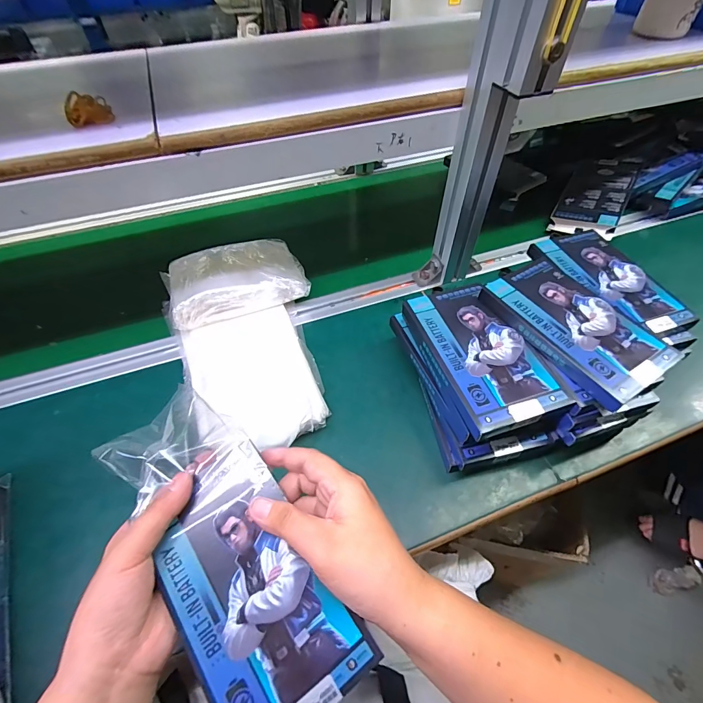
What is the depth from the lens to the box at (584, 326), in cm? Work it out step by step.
Opposite edges: (497, 279), (652, 386)
Physical size across the line of sight ≈ 18.9 cm
Size in the image = √((652 - 497)² + (386 - 279)²) = 188 px
Focal length ≈ 370 px
Depth = focal length · physical size / size in the image = 370 · 18.9 / 188 = 37.2 cm
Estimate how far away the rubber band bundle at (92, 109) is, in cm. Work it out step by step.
Opposite edges: (63, 109), (112, 110)
Physical size across the line of sight ≈ 4.3 cm
Size in the image = √((112 - 63)² + (110 - 109)²) = 49 px
Depth = focal length · physical size / size in the image = 370 · 4.3 / 49 = 32.5 cm
